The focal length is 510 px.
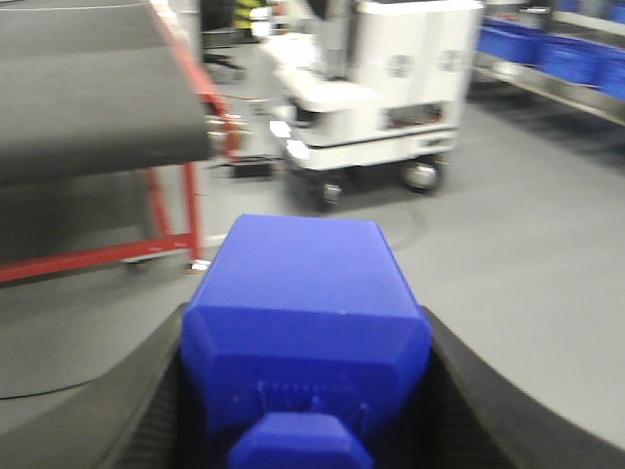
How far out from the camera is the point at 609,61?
8.395 ft

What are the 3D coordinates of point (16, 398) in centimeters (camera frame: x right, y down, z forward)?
(-78.2, 43.4, 136.5)

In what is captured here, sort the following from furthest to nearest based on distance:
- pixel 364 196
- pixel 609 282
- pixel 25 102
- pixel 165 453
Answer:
pixel 364 196
pixel 609 282
pixel 25 102
pixel 165 453

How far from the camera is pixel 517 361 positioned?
1.503 meters

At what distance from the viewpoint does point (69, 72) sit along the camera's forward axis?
3.850ft

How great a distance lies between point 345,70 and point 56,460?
2084 mm

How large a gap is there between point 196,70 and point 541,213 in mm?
1641

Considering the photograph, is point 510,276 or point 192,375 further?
point 510,276

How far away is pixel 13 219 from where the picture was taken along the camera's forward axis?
208.4 cm

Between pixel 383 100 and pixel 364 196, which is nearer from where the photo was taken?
pixel 383 100

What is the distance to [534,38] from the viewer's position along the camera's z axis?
2.939m

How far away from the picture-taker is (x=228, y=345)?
0.290ft

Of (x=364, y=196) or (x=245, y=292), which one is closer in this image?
(x=245, y=292)

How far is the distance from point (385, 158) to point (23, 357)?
1480mm

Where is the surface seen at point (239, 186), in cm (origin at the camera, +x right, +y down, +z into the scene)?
(-34.4, -22.9, 239.2)

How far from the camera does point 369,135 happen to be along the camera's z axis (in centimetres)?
205.2

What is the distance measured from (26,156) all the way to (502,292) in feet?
4.869

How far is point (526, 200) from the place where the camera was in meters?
2.318

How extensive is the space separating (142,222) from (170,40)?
2.837 ft

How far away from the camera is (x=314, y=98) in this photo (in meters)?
1.899

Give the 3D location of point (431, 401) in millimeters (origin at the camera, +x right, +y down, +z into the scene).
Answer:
(22, 31, 97)

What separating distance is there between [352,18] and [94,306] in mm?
1368

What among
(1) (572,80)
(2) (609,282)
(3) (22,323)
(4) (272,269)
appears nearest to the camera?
(4) (272,269)
